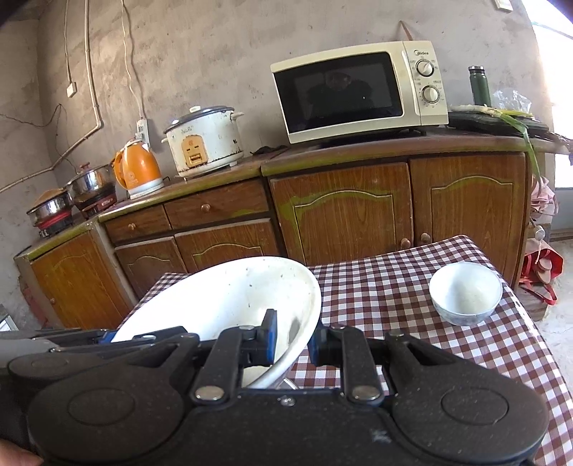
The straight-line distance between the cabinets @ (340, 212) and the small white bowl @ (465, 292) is 38.3 centimetres.
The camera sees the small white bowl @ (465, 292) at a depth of 38.7 centimetres.
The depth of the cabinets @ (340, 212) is 68.3 centimetres.
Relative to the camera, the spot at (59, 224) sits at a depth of 103.0 centimetres.
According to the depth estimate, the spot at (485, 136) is 51.2 centimetres from the camera.
